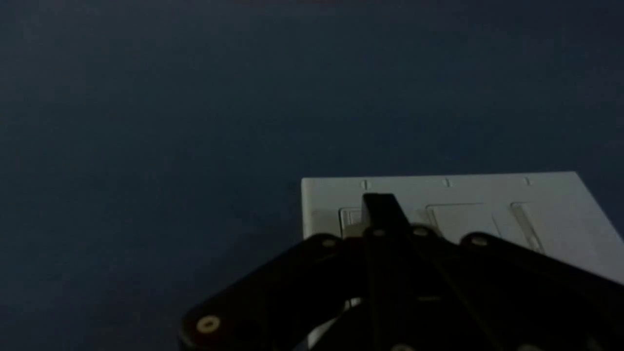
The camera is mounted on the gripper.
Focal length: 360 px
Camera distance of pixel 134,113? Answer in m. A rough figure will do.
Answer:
0.24
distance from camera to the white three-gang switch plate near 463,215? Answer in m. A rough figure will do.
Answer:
0.18
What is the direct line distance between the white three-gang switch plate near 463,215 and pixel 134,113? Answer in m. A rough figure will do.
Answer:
0.21
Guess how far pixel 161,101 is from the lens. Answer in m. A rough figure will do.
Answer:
0.25
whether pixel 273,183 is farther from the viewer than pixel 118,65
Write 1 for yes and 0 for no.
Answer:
0
